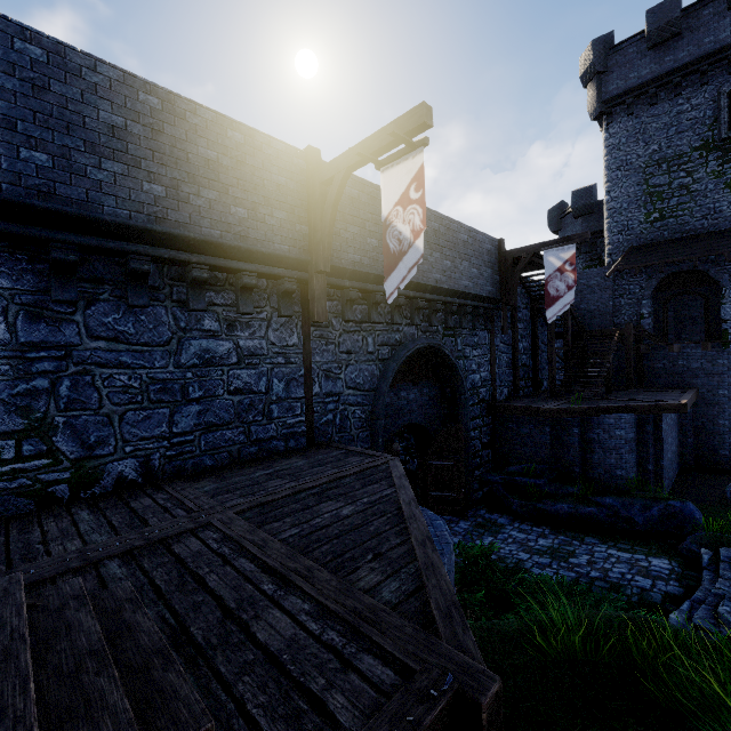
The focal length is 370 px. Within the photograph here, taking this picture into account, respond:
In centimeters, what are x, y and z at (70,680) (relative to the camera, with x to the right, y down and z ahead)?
(-158, 169, 196)

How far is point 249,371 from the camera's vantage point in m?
7.98

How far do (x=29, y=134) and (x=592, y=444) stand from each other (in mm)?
17224

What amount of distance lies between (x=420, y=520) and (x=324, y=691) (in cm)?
256

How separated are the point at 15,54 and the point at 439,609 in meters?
8.59

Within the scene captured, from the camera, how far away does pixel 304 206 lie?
27.7 feet

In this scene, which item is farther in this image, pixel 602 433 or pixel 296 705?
pixel 602 433

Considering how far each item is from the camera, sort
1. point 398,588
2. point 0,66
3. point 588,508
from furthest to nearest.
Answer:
point 588,508, point 0,66, point 398,588

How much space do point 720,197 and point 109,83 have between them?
985 inches

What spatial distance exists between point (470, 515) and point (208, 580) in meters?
12.2

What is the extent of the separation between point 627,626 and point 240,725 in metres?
4.44

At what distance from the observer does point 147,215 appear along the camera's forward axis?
243 inches

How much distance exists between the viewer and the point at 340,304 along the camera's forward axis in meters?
9.90

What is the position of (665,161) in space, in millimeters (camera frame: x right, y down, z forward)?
(15919, -10825, 19406)

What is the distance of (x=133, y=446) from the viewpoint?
6418mm

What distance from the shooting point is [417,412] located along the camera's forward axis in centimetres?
1380

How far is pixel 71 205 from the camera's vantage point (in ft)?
17.9

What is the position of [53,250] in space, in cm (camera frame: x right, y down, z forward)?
(-463, -170, 542)

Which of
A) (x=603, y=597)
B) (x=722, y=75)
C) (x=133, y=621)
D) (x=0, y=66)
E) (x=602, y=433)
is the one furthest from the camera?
(x=722, y=75)

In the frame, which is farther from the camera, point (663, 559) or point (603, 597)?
point (663, 559)

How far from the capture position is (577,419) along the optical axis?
13.9m

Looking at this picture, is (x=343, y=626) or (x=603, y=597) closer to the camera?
(x=343, y=626)

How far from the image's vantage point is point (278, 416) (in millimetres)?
8461
